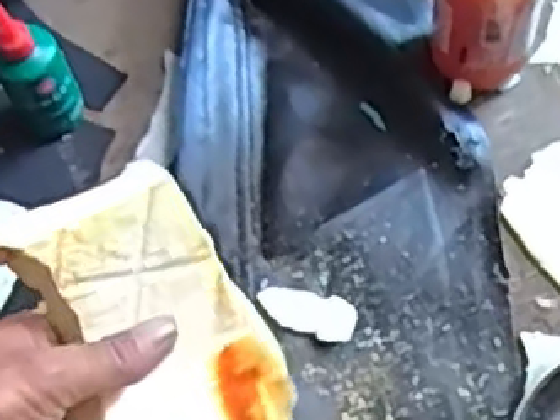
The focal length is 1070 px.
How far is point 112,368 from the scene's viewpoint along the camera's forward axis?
445 millimetres

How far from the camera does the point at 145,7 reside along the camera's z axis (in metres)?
0.751

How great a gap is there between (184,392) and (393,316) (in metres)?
0.209

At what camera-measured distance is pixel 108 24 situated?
2.455 ft

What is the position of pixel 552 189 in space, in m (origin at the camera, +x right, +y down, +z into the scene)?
(0.173, -0.013, 0.671)

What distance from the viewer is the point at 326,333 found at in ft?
2.082

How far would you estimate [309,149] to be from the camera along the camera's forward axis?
0.687 m

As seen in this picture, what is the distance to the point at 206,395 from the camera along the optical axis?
0.467 m

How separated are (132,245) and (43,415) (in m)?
0.081

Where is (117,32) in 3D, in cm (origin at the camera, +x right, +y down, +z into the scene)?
(-11.2, -12.2, 74.5)

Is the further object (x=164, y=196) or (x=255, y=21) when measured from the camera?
(x=255, y=21)

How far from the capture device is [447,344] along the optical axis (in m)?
0.636

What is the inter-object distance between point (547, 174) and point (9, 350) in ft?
1.237

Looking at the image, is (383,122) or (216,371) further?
(383,122)

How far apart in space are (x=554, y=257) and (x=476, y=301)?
58mm

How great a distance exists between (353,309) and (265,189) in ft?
0.310

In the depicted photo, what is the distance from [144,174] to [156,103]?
0.269 m

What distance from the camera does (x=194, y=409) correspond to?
46.4cm

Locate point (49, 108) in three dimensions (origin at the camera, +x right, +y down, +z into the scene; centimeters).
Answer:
(-14.4, -6.3, 67.8)

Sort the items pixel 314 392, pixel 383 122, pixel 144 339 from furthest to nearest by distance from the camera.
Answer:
pixel 383 122 > pixel 314 392 > pixel 144 339

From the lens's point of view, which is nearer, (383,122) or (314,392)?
(314,392)

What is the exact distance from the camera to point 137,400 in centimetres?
46.4

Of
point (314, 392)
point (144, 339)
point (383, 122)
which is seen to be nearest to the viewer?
point (144, 339)
